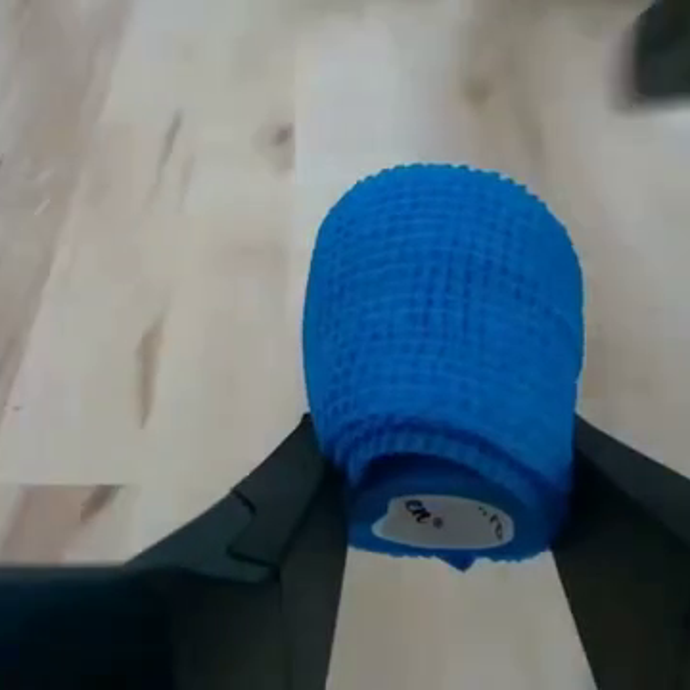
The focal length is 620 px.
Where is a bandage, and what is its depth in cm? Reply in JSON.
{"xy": [443, 355], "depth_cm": 7.6}
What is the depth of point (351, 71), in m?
0.33
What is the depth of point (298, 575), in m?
0.07
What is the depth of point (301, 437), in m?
0.09
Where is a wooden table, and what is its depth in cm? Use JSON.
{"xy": [62, 288], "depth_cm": 22.2}
